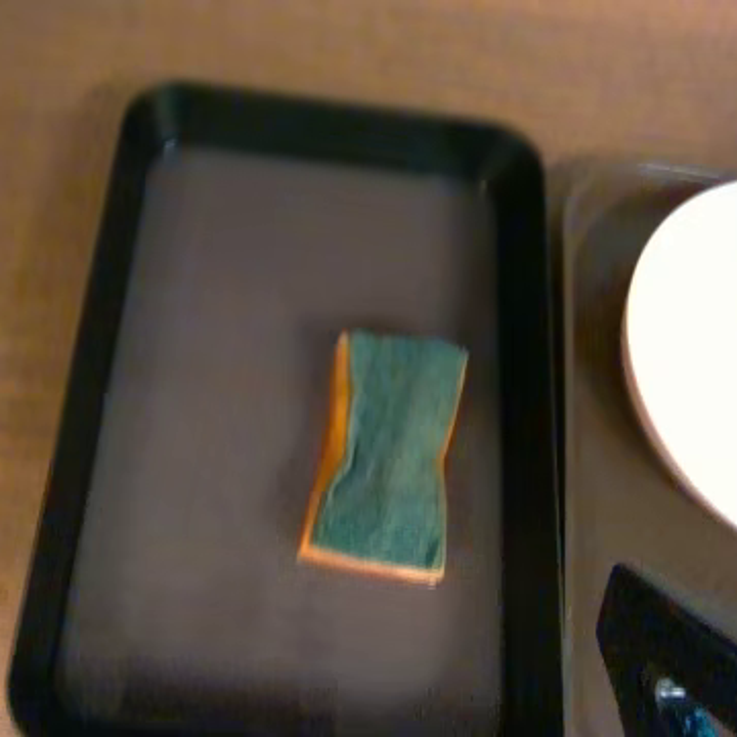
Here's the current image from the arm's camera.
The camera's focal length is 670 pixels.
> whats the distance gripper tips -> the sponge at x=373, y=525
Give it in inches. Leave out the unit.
6.2
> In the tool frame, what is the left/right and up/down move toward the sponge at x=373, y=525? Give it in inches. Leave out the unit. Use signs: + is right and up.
(1.4, -3.5)
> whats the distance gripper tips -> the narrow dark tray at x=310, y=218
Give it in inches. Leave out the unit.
9.9
